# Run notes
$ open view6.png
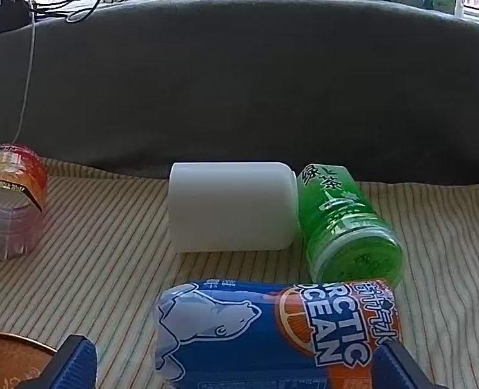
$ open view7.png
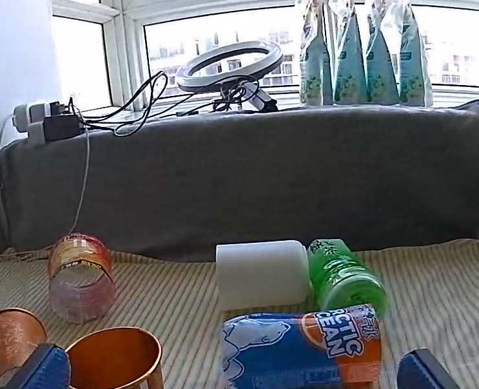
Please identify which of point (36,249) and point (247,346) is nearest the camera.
point (247,346)

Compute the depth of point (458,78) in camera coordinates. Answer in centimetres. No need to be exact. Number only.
119

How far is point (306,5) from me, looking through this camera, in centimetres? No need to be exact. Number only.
67

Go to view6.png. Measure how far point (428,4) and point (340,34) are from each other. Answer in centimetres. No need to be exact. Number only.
25

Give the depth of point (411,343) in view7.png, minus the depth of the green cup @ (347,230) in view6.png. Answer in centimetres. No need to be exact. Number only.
8

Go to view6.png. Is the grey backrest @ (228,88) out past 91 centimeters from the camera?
nope

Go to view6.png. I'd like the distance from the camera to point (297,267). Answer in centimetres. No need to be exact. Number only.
31

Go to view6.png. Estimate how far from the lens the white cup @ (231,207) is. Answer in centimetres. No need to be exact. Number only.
29

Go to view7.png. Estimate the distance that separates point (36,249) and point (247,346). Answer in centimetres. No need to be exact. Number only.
53

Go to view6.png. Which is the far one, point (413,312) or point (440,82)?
point (440,82)

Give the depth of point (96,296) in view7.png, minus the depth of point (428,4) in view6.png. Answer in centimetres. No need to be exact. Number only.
-9

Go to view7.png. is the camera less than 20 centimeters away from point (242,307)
nope

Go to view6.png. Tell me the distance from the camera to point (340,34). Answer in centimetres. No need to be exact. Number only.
39

